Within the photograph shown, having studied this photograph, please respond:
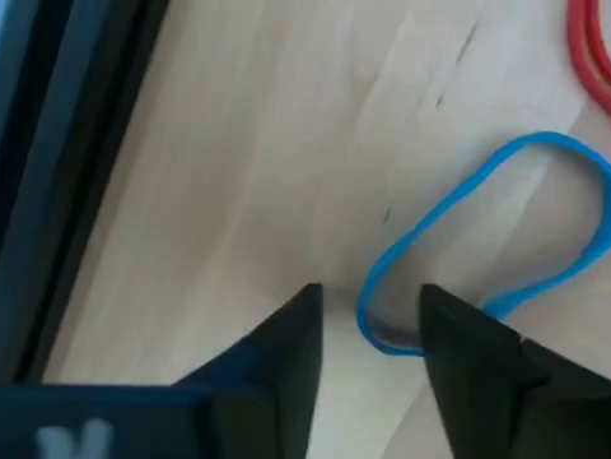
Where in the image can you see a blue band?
(500, 255)

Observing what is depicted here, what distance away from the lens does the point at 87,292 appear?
11.5 centimetres

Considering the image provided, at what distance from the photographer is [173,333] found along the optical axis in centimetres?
11.3

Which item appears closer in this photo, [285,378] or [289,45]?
[285,378]

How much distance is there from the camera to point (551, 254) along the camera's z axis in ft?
0.302

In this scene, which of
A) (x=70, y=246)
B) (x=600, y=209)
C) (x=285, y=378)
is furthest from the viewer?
(x=70, y=246)

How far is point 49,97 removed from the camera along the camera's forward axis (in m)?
0.098

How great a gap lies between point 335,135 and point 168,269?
0.055 meters

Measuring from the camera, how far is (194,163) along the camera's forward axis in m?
0.103

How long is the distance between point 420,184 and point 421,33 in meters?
0.033

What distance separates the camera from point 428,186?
94mm

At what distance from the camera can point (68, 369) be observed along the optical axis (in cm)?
12.1

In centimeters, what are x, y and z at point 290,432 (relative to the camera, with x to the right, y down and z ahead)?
(-0.2, 3.6, 7.2)

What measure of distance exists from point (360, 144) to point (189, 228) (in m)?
0.048

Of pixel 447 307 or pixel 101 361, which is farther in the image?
pixel 101 361

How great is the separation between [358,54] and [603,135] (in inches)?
2.26

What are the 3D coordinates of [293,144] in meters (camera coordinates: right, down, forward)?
(-0.003, -0.020, 0.098)

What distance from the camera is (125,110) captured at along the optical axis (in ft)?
0.337
